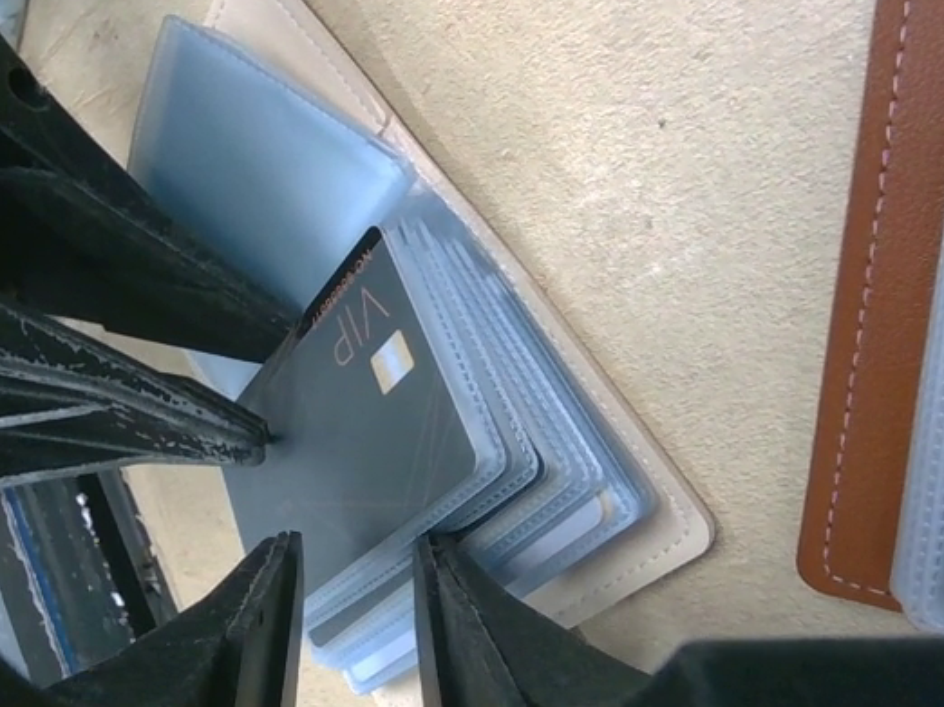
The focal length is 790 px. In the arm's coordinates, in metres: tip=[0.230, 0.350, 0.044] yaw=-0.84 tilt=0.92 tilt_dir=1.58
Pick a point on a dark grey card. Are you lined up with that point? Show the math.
Dark grey card: at (373, 452)
Going straight down, the gripper lands at: (392, 557)
Error right in the image: about -0.006 m
Error up in the image: about 0.020 m
Image right, in the arm's axes = (cos(yaw), sin(yaw)) = (cos(-0.84), sin(-0.84)) = (0.667, -0.745)
Image up, in the arm's axes = (-sin(yaw), cos(yaw)) = (0.745, 0.667)
Move = error right * image right + error up * image up = -0.006 * (0.667, -0.745) + 0.020 * (0.745, 0.667) = (0.011, 0.018) m
Goal = tip + move = (0.230, 0.350) + (0.011, 0.018) = (0.241, 0.368) m
Length of the move = sqrt(0.011^2 + 0.018^2) = 0.021 m
Lined up (within 0.02 m)? 0.021 >= 0.02, so no
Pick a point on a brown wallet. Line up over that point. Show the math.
Brown wallet: at (868, 393)
Going straight down, the gripper lands at: (392, 557)
Error right in the image: about 0.074 m
Error up in the image: about 0.041 m
Image right, in the arm's axes = (cos(yaw), sin(yaw)) = (cos(-0.84), sin(-0.84)) = (0.667, -0.745)
Image up, in the arm's axes = (-sin(yaw), cos(yaw)) = (0.745, 0.667)
Move = error right * image right + error up * image up = 0.074 * (0.667, -0.745) + 0.041 * (0.745, 0.667) = (0.080, -0.028) m
Goal = tip + move = (0.230, 0.350) + (0.080, -0.028) = (0.310, 0.322) m
Length of the move = sqrt(0.080^2 + (-0.028)^2) = 0.085 m
Already lined up (within 0.02 m)? 0.085 >= 0.02, so no
